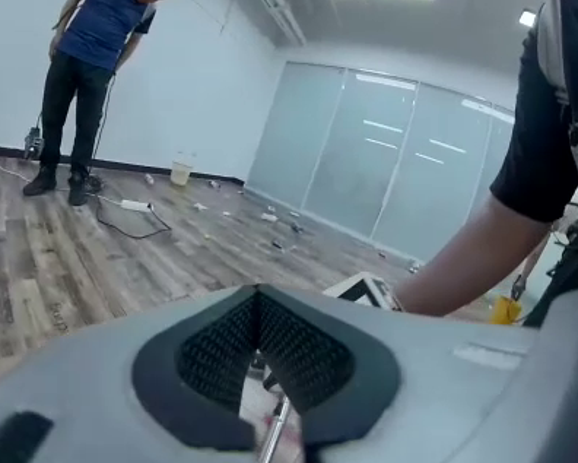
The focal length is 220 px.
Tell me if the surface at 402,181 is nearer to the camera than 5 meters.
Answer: Yes.
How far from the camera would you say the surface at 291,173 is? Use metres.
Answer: 3.41 meters.
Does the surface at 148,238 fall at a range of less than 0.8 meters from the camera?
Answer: No.
